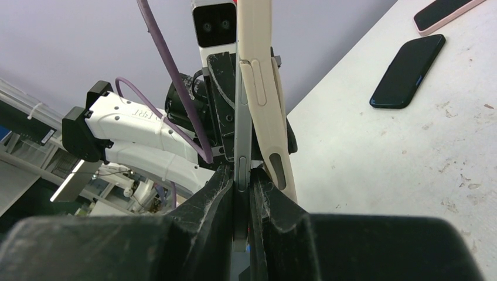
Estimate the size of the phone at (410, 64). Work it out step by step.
Real span ≈ 15.4 cm
Endpoints: (385, 108), (427, 36)
Span in the image = √((427 − 385)² + (108 − 36)²) = 83 px
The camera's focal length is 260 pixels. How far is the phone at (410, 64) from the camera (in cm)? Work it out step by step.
Distance = focal length × real span ÷ span in the image = 260 × 15.4 ÷ 83 = 48.2 cm
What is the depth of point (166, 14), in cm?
61.1
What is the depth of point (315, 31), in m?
0.67
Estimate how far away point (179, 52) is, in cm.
65.6
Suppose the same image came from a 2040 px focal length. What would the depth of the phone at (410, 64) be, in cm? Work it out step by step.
Distance = focal length × real span ÷ span in the image = 2040 × 15.4 ÷ 83 = 378.5 cm
